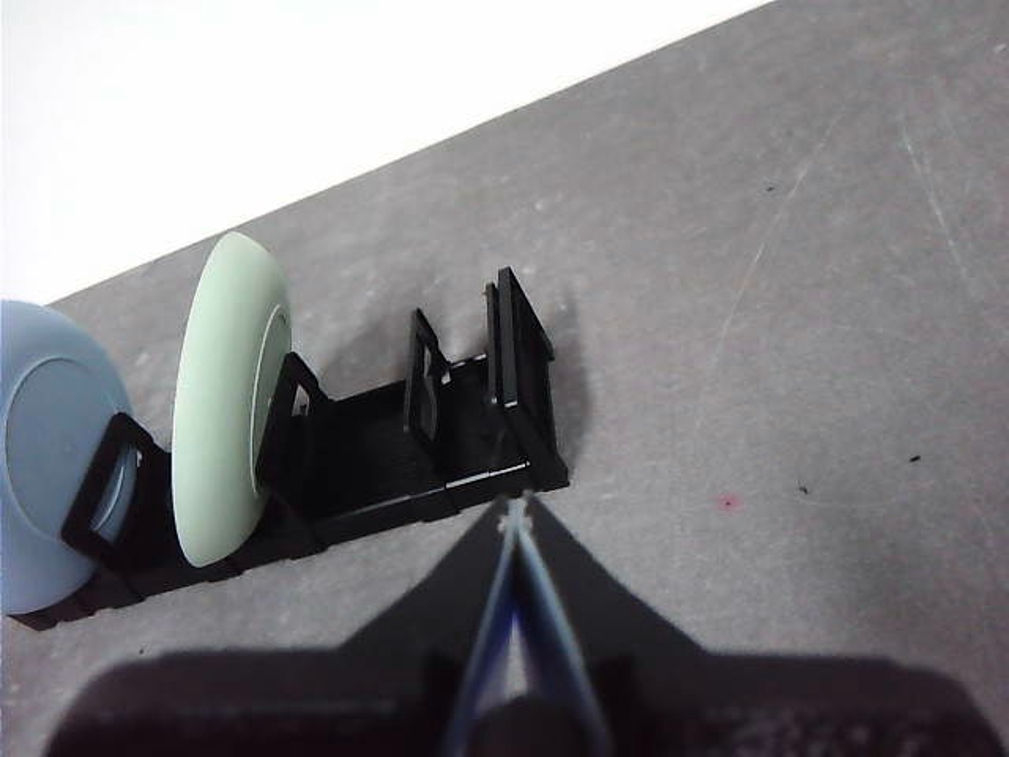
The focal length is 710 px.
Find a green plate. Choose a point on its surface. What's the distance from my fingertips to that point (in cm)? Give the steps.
Where the fingertips would meet: at (516, 513), depth ≈ 13.4 cm
Green plate: at (230, 395), depth ≈ 35.7 cm
Forward = object depth - fingertip depth = 35.7 - 13.4 = 22.3 cm
Right of the fingertips ≈ -14.3 cm
Down from the fingertips ≈ -1.6 cm
Total distance = √(forward² + right² + down²) = √(22.3² + (-14.3)² + (-1.6)²) = 26.5 cm
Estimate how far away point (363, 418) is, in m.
0.512
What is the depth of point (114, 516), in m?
0.495
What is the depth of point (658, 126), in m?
0.629
